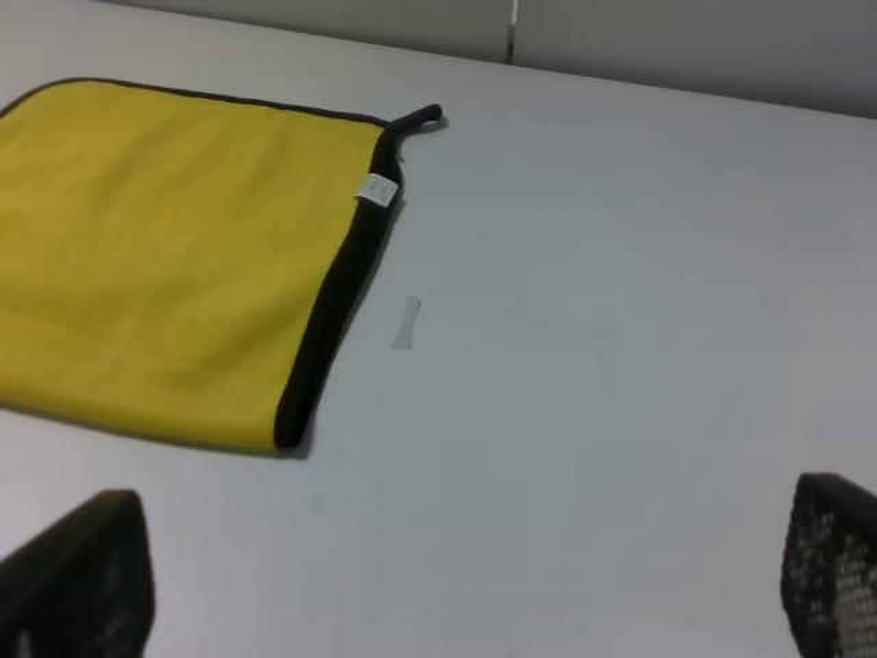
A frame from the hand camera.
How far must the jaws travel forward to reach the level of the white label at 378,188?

41.4 centimeters

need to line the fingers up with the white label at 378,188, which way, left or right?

left

